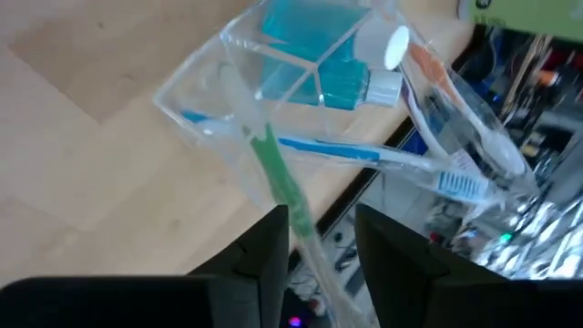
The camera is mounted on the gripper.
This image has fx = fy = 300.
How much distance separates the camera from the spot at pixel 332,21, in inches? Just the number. 6.8
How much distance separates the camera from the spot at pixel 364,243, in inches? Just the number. 3.7
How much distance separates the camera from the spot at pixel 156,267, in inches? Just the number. 9.2
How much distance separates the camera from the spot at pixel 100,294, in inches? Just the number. 1.4
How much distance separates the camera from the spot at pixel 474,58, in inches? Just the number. 21.9
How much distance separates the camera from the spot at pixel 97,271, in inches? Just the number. 7.7
